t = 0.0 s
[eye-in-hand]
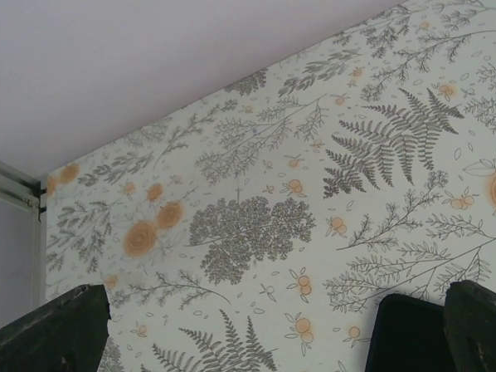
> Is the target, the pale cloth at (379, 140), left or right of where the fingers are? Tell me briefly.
Pretty sure it's right.
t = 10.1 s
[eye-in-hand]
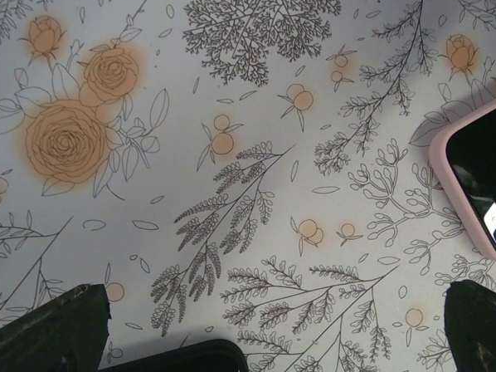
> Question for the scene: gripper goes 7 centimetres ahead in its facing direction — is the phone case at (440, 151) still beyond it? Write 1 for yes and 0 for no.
1
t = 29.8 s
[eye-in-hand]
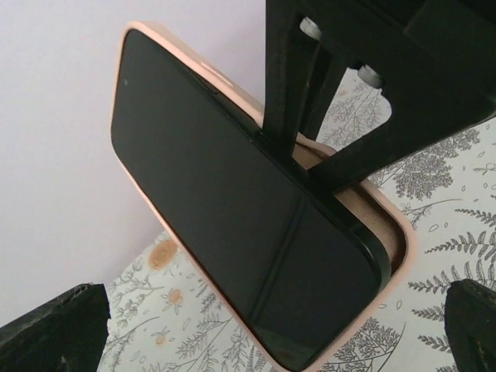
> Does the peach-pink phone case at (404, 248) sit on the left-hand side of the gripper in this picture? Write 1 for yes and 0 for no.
0
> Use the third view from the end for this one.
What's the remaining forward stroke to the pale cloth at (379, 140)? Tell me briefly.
It's 27 centimetres.
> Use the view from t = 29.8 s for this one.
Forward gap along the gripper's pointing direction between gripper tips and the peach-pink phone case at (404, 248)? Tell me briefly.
Around 2 centimetres to go.
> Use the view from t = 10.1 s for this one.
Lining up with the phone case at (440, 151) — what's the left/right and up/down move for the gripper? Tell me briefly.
Translate 8 centimetres right and 0 centimetres up.
